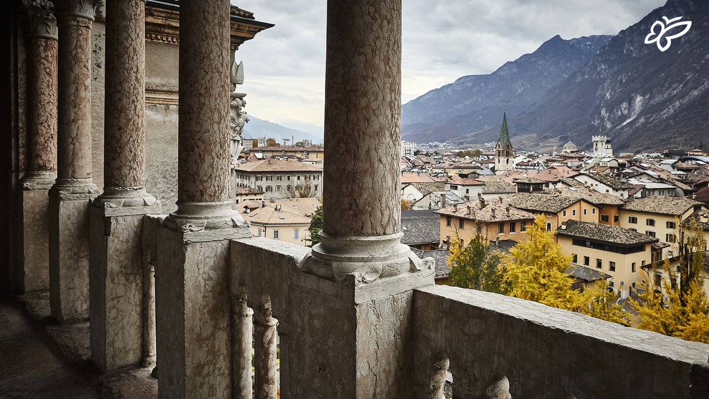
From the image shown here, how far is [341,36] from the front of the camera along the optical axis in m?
3.22

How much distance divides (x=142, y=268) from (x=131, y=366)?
1289 mm

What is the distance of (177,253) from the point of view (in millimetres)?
4945

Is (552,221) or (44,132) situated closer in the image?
(44,132)

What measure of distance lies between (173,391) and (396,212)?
3.32m

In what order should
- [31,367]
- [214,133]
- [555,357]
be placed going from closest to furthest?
1. [555,357]
2. [214,133]
3. [31,367]

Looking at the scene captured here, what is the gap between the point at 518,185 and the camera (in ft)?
256

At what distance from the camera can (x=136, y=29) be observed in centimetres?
632

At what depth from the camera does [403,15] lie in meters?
3.43

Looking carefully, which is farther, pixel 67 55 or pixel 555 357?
pixel 67 55

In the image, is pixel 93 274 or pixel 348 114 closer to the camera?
pixel 348 114

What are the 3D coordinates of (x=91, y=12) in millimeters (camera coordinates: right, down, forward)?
(-3910, -2773, 7543)

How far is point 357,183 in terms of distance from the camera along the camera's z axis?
326cm

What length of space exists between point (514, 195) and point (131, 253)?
53058 mm

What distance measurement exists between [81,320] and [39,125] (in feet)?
12.0

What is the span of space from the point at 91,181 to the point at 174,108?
2132 millimetres

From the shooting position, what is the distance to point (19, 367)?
6668 millimetres

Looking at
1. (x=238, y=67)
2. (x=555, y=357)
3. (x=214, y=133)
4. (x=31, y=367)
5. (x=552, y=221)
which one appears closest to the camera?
(x=555, y=357)

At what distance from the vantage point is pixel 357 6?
315 centimetres

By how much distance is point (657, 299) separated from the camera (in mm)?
25688

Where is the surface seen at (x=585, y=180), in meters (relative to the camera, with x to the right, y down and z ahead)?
(33.25, -2.72, 73.19)

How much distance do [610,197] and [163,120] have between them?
55597 mm

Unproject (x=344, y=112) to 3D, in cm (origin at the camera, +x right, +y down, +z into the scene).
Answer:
(-6, -56, 324)
